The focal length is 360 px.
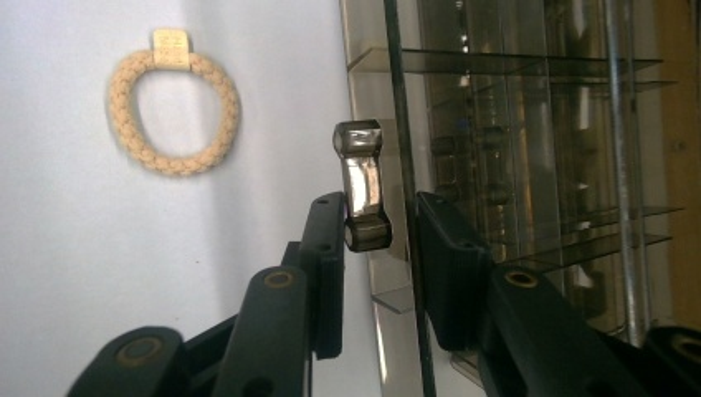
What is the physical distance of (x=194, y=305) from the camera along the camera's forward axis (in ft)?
0.549

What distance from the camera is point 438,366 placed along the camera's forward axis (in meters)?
0.212

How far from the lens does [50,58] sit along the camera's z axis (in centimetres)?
14.6

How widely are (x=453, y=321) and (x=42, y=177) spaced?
6.61 inches

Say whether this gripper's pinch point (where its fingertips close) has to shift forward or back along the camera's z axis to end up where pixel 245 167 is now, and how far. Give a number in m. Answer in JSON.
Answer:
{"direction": "forward", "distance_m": 0.062}

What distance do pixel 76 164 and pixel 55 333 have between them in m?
0.071

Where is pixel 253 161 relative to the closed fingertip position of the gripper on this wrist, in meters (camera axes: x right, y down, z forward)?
(-0.056, -0.025, 0.063)

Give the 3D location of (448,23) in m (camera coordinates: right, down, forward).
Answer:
(0.053, -0.093, 0.190)

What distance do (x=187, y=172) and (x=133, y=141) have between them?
0.081 ft

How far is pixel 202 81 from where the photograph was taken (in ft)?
0.546

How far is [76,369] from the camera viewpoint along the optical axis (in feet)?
0.500

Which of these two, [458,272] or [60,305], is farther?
[60,305]

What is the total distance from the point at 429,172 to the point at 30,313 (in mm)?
194

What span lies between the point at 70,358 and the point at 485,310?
0.172 m

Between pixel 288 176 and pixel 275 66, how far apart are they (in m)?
0.054

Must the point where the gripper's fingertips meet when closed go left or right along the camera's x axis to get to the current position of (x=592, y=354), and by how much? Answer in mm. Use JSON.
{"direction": "right", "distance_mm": 26}

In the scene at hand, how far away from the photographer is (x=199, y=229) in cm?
16.7

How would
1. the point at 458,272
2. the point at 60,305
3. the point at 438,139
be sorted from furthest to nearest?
the point at 438,139 → the point at 60,305 → the point at 458,272

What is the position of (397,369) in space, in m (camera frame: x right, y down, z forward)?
(0.026, 0.093, 0.195)

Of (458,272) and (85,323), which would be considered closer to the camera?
(458,272)

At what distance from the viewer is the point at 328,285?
0.232 feet

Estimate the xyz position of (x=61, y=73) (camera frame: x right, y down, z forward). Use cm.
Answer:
(-11.9, -5.2, 14.8)

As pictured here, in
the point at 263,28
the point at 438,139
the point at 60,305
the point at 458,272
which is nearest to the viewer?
the point at 458,272

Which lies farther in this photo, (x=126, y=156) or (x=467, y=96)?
(x=467, y=96)

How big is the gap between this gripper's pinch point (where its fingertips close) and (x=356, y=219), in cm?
2.8

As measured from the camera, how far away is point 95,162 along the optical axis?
0.500 ft

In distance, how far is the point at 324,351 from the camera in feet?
0.241
